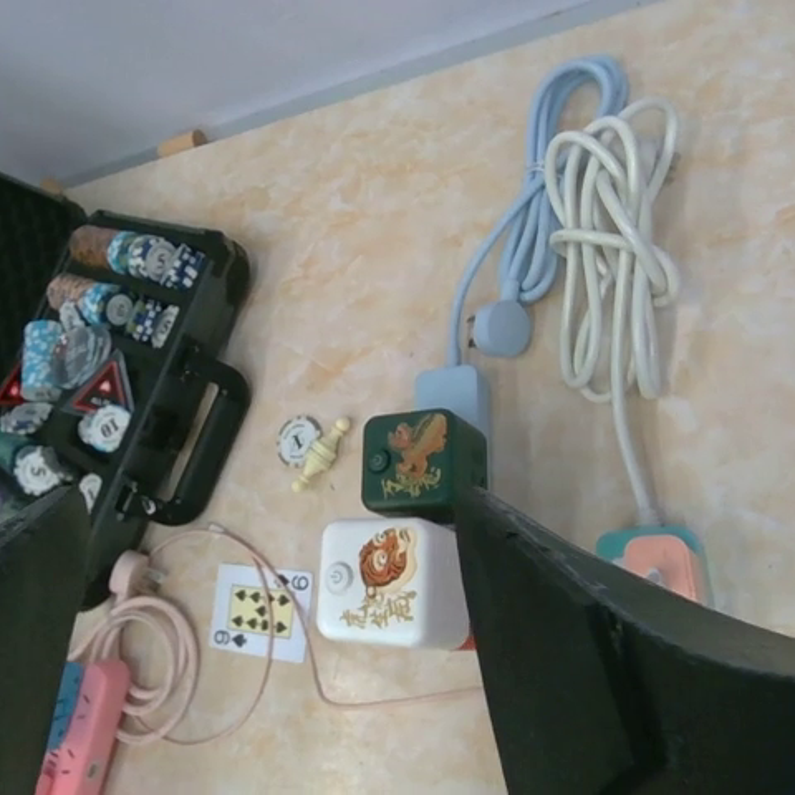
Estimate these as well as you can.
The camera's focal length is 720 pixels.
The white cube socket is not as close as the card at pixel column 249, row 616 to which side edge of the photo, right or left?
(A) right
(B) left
B

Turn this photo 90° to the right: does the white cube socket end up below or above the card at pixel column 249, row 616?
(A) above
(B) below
B

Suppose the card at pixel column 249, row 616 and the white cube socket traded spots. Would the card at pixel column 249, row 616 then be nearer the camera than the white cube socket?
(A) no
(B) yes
B

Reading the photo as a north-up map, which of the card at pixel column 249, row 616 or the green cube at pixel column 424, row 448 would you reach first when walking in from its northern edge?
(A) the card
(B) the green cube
B

